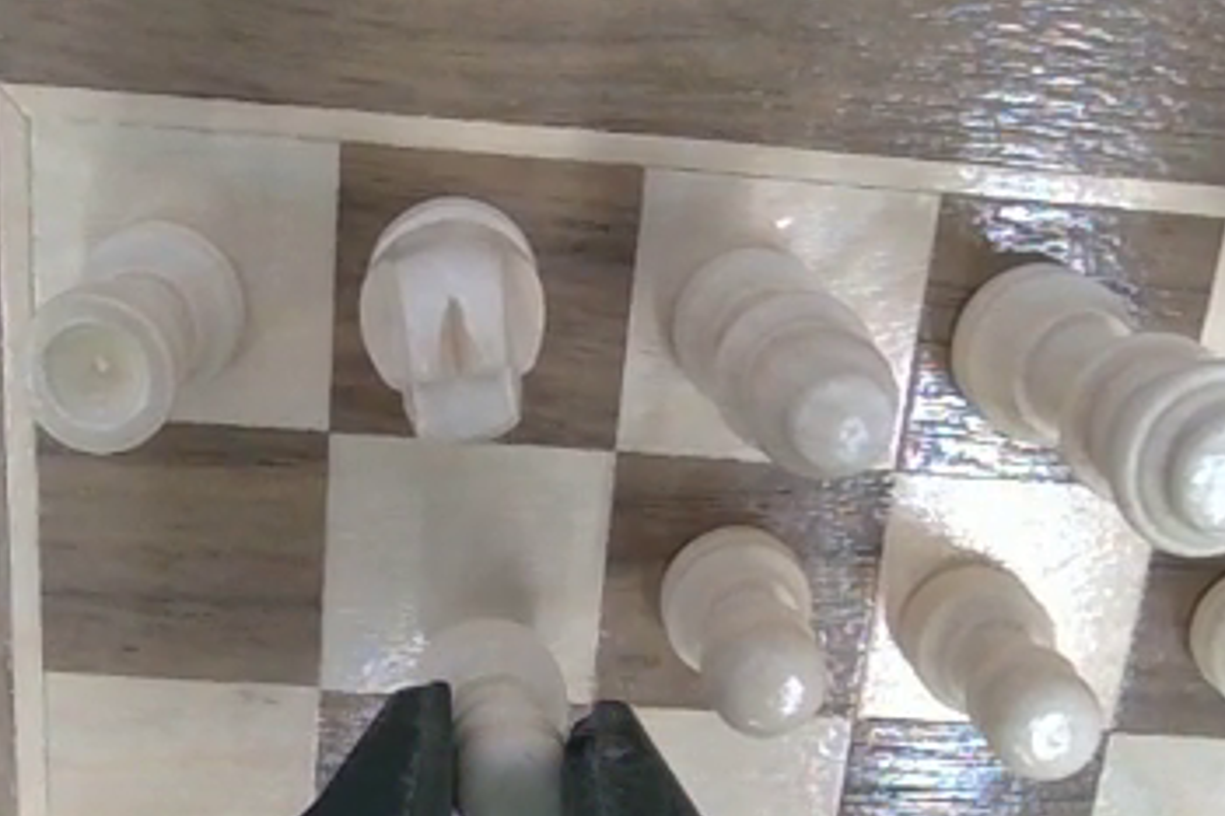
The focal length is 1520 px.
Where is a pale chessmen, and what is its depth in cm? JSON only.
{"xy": [1177, 425], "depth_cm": 11.7}
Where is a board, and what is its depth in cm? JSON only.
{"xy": [208, 583], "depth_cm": 16.6}
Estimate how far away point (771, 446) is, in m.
0.12
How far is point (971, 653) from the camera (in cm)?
15.7
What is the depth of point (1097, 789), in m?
0.18
